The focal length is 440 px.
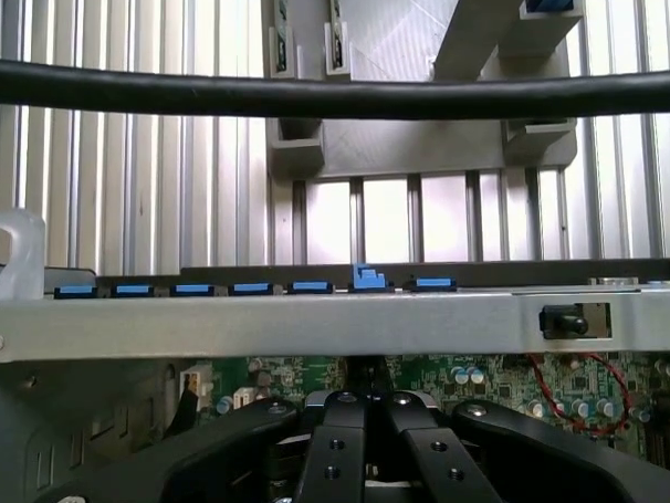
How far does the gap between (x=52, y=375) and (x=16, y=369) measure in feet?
0.06

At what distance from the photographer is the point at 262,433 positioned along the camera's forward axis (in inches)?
3.88

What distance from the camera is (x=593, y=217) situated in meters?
0.29

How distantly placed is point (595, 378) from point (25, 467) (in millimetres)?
288

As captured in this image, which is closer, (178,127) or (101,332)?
(101,332)

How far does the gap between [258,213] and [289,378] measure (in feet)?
0.36

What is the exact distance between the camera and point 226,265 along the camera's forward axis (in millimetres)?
294

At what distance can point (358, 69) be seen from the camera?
29.9cm

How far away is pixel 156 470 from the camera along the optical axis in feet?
0.26

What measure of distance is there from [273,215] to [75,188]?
0.466 ft

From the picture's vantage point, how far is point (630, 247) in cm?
28.9

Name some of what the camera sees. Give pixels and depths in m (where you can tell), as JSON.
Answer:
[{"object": "black cable", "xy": [332, 94]}, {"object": "motherboard", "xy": [499, 377], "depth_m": 0.265}]

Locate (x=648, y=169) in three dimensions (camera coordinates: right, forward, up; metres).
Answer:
(0.212, 0.294, 0.055)

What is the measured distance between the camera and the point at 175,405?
26.1cm

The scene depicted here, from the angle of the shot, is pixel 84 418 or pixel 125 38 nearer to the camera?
pixel 84 418

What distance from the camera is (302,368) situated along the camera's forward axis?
271 mm

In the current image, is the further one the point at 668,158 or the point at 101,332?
the point at 668,158

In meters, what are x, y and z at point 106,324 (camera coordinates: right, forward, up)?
(-0.065, 0.122, -0.021)
